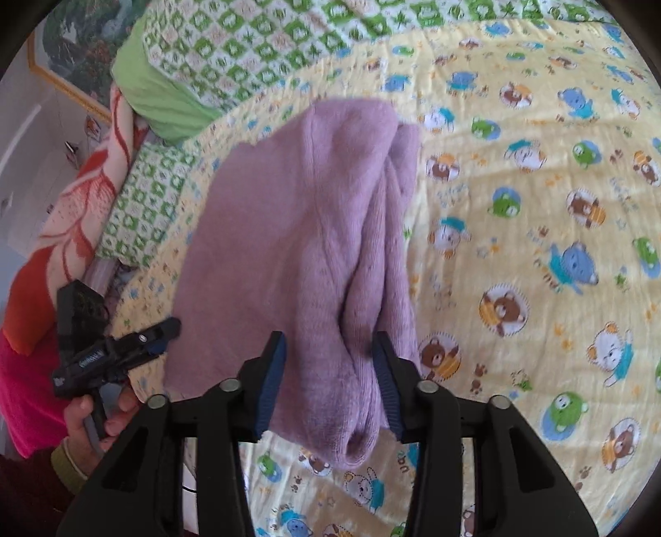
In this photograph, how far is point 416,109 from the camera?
21.7 cm

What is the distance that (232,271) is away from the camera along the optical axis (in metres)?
0.201

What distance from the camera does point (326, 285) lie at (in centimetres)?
14.0

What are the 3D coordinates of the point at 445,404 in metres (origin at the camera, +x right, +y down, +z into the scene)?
(0.037, 0.041, 0.067)

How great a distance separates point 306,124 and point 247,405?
221mm

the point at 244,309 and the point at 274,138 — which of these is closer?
the point at 244,309

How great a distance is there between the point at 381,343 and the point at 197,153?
2.244 ft

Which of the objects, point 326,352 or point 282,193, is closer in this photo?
point 326,352

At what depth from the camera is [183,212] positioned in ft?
1.719

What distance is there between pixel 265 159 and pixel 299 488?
12.88 inches

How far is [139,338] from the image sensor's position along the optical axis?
0.584 ft

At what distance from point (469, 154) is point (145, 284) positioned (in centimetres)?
72.2

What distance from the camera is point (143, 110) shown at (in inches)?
18.81

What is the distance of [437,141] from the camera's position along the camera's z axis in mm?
206

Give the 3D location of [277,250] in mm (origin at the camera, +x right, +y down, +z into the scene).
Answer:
(-38, -17, 183)

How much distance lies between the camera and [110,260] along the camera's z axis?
53.3 cm

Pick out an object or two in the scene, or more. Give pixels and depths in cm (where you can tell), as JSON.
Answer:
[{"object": "green pillow", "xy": [161, 103], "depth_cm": 45.8}, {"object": "sweater", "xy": [297, 231], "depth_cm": 17.6}, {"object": "red floral cover", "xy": [70, 215]}]

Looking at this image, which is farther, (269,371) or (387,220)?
(387,220)
